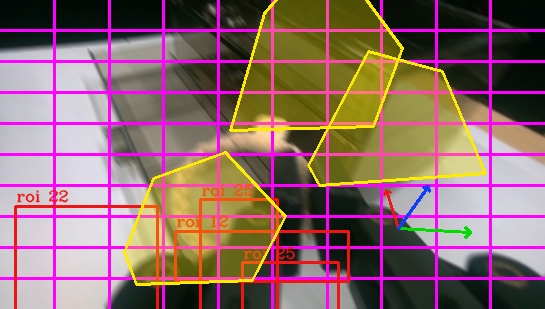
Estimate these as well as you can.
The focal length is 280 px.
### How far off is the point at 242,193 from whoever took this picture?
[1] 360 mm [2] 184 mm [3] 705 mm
2

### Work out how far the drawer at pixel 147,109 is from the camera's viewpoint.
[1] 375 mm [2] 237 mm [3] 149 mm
2

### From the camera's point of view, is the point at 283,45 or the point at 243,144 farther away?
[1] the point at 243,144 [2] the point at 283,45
2

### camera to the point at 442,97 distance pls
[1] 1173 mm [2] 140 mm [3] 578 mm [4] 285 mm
2

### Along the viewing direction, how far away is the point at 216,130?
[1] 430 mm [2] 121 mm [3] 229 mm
3

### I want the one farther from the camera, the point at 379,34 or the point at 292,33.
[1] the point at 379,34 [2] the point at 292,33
1

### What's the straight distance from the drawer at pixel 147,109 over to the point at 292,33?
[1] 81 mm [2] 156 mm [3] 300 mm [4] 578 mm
2

